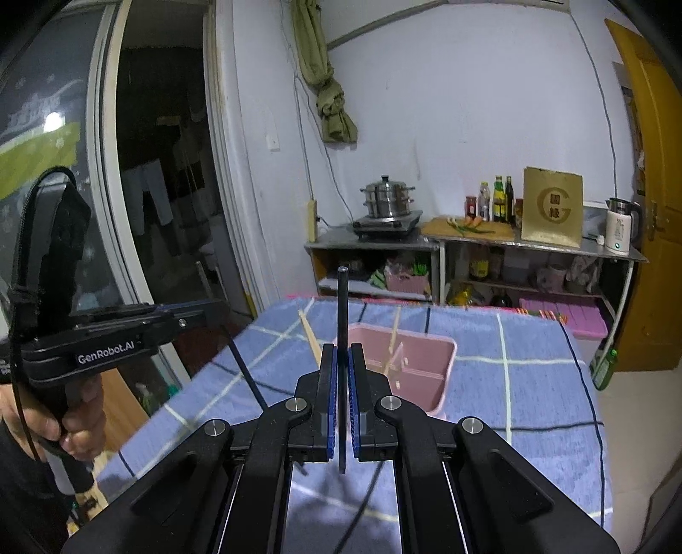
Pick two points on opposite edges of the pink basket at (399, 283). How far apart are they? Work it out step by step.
Real size ≈ 22.2 cm
Edge pixels: (386, 282), (429, 284)
Apparent size = √((429 - 386)² + (284 - 282)²) = 43 px
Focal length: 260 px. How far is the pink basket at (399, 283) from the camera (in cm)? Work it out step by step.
Depth = focal length × real size / apparent size = 260 × 22.2 / 43 = 134.2 cm
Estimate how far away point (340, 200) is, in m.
1.708
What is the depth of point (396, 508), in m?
0.219
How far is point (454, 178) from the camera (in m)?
1.354
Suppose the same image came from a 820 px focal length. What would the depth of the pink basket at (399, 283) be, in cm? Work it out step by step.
Depth = focal length × real size / apparent size = 820 × 22.2 / 43 = 423.3 cm
